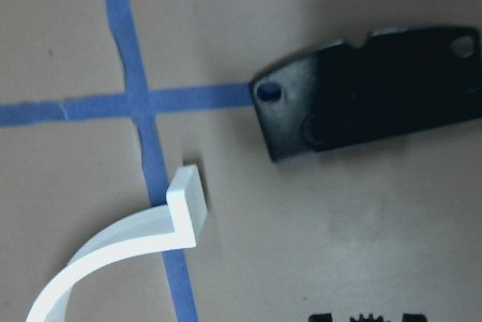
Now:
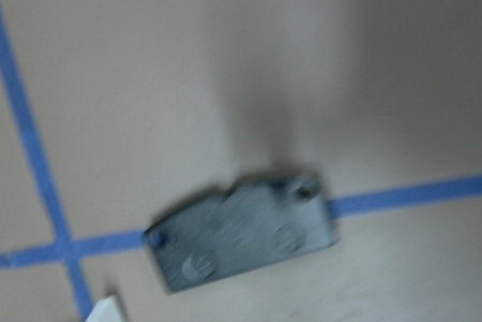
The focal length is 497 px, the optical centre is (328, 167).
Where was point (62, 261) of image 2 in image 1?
[131, 117]
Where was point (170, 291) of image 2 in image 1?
[272, 160]
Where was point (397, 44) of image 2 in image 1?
out of view
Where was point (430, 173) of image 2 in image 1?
out of view
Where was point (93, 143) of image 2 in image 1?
out of view
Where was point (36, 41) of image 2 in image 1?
out of view
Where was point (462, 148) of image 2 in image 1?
out of view
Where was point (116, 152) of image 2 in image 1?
out of view
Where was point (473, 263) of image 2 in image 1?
out of view
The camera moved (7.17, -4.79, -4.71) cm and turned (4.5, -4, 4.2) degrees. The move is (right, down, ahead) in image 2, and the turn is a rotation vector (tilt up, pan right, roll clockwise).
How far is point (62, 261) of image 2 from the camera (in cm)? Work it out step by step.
In image 1: (131, 117)
Lens distortion: small
Without the rotation = (131, 117) rotated by (-4.5, 4, -4.2) degrees = (169, 170)
Shift in x = 169 - 62 = 107 px
Pixels from centre = 169 - 328 = -159 px
Depth = (focal length × move right - pixels from centre × move ahead) / shift = (497 × 7.17 - (-159) × (-4.71)) / 107 = (3563.49 - 748.89) / 107 = 2814.6 / 107 = 26.3 cm
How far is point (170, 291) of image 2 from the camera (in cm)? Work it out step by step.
In image 1: (272, 160)
Lens distortion: small
Without the rotation = (272, 160) rotated by (-4.5, 4, -4.2) degrees = (308, 202)
Shift in x = 308 - 170 = 138 px
Pixels from centre = 308 - 328 = -20 px
Depth = (focal length × move right - pixels from centre × move ahead) / shift = (497 × 7.17 - (-20) × (-4.71)) / 138 = (3563.49 - 94.2) / 138 = 3469.29 / 138 = 25.1 cm
